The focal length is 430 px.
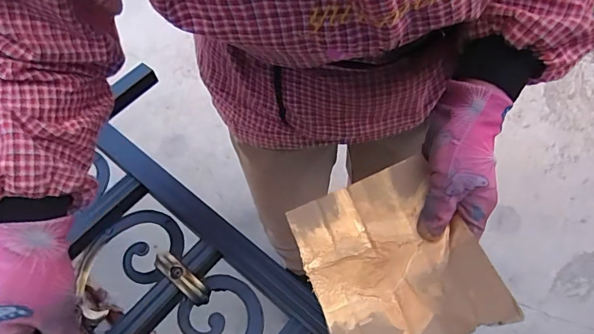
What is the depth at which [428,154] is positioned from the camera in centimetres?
35.4

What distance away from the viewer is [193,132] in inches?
56.73

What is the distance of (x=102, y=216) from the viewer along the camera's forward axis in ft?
1.663

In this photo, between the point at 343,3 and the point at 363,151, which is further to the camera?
the point at 363,151

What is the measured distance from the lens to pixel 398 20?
284mm

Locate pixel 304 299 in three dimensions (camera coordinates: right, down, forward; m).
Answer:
(0.008, 0.135, 0.432)

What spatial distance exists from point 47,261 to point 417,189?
1.000 ft

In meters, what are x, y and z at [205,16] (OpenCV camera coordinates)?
(-0.062, -0.103, 0.295)

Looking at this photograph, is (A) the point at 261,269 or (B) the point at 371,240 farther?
(A) the point at 261,269

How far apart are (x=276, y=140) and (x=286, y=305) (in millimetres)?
207

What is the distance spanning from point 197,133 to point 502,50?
3.963 ft

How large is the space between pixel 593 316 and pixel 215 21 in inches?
45.54

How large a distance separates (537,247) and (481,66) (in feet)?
3.092

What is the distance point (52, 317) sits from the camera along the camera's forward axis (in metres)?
0.336

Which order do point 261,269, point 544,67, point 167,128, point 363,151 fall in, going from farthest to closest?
point 167,128
point 363,151
point 261,269
point 544,67

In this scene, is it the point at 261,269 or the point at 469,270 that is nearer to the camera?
the point at 469,270

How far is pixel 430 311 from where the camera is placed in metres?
0.333

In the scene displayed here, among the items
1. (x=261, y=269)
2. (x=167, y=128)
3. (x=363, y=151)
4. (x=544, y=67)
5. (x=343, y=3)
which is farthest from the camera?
(x=167, y=128)

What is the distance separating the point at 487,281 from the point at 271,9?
253 mm

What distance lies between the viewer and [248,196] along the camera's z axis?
1310 millimetres

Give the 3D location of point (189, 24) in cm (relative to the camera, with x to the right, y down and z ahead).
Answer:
(-7.5, -10.0, 30.2)

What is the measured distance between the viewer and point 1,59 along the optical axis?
12.91 inches

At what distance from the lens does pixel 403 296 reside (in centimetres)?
34.7
